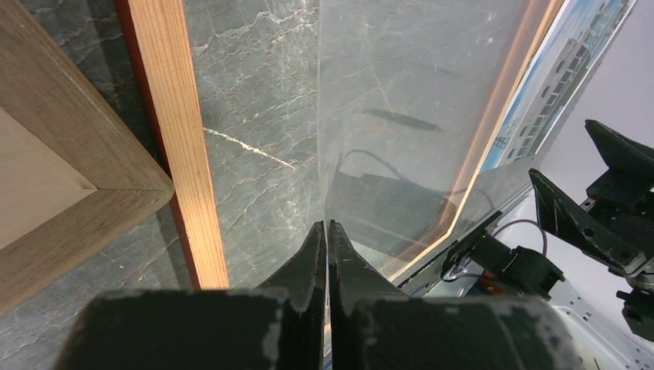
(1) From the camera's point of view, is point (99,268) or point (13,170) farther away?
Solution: point (99,268)
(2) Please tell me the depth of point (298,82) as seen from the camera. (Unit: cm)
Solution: approximately 17.3 centimeters
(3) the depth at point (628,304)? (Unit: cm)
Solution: approximately 41.1 centimeters
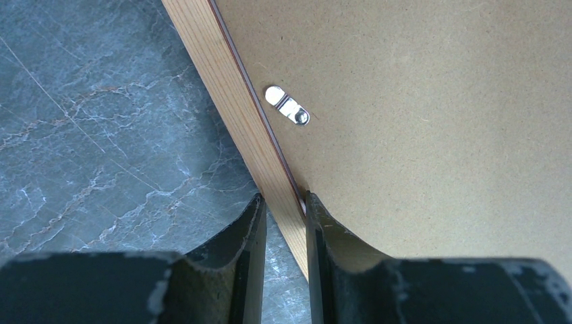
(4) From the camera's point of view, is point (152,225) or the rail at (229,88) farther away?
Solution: point (152,225)
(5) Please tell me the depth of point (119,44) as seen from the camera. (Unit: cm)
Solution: approximately 11.5 centimeters
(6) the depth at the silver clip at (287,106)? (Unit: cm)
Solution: approximately 13.6 centimeters
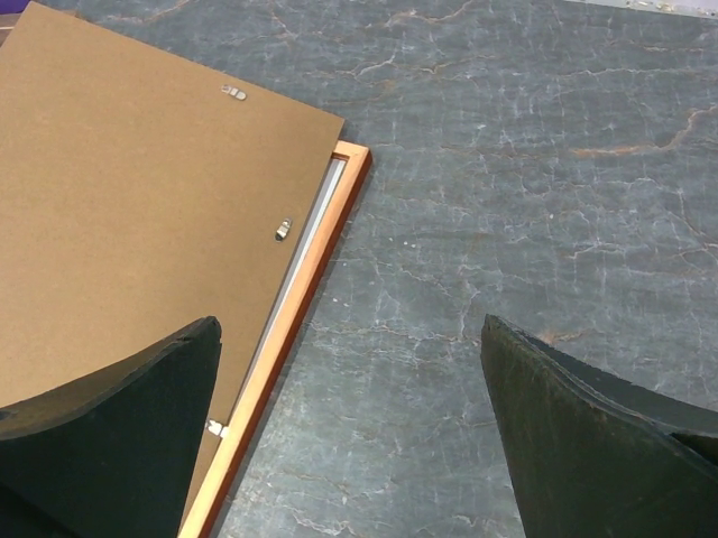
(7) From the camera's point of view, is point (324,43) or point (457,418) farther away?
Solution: point (324,43)
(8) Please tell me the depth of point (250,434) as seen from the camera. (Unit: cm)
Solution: approximately 38.0 centimeters
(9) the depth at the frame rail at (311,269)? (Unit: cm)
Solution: approximately 40.6 centimeters
